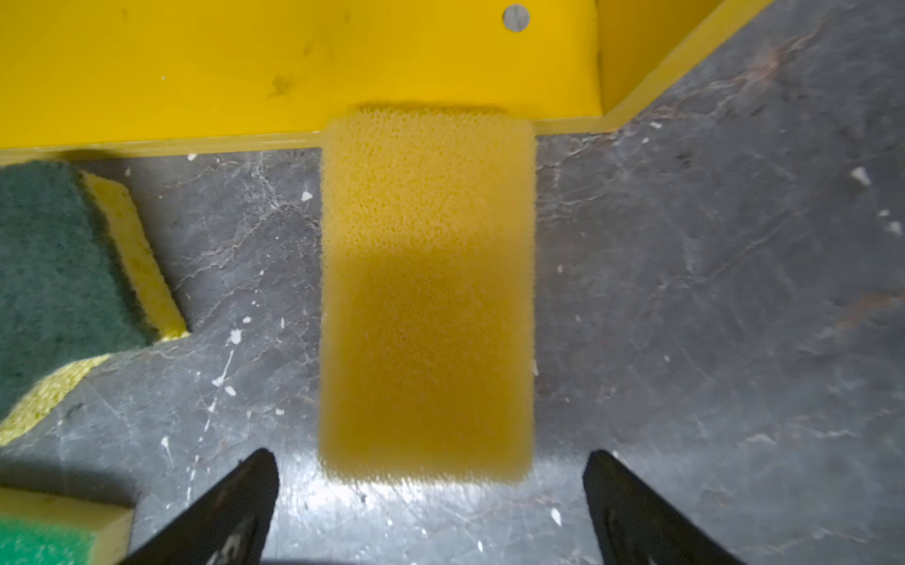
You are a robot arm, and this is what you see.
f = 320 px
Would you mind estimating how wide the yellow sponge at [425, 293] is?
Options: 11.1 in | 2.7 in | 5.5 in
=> 2.7 in
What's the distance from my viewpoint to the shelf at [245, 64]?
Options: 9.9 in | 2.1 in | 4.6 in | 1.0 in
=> 4.6 in
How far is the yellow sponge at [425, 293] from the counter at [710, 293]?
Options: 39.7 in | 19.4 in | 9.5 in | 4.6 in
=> 4.6 in
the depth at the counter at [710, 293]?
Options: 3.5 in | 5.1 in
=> 5.1 in
